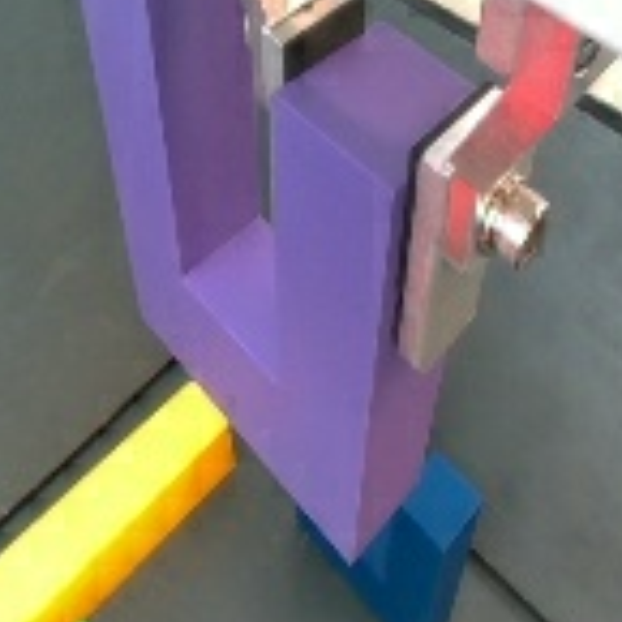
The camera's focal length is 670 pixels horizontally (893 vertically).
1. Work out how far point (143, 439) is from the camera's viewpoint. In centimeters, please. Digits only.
41
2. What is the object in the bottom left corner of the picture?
A yellow bar
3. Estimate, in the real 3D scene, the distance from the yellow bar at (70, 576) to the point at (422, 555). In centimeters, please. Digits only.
19
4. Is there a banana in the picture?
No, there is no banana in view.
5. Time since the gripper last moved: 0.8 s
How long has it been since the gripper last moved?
It has been 0.8 seconds since the gripper last moved.
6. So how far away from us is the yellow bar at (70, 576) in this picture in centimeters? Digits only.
36
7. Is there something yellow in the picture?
Yes, there is.
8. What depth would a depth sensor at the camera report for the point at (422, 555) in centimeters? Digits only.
31
